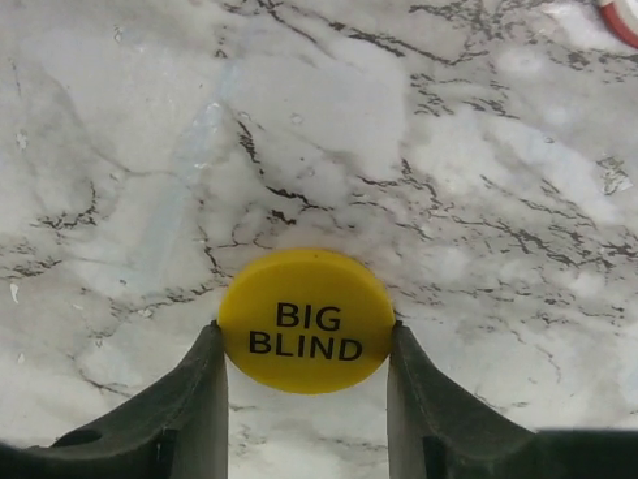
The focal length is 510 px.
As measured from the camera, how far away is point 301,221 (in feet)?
0.436

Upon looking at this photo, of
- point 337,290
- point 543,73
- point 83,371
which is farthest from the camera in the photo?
point 83,371

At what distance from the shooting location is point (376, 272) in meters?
0.141

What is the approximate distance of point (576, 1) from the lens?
0.107m

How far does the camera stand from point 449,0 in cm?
10.7

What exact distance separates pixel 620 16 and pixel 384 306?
85 millimetres

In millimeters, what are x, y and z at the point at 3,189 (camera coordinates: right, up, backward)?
(-78, 12, -129)

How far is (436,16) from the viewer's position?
0.358ft

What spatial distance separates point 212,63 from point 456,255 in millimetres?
78

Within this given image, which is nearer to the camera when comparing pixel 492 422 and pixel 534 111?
pixel 492 422

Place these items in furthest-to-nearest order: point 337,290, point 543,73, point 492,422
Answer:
point 337,290 > point 543,73 > point 492,422

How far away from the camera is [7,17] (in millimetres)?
110

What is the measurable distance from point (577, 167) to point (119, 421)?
4.55 inches

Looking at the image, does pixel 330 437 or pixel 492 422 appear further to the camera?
pixel 330 437

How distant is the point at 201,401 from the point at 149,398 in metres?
0.011

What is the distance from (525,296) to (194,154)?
0.098 m

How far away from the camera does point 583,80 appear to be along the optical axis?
11.5cm

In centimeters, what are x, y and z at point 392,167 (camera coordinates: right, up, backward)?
(1.8, 1.7, -12.5)

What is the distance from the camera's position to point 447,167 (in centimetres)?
12.5

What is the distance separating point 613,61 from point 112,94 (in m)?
0.112

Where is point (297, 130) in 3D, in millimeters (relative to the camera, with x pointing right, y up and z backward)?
(-5, 25, -121)

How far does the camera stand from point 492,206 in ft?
0.428

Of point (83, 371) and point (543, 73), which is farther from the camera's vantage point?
point (83, 371)
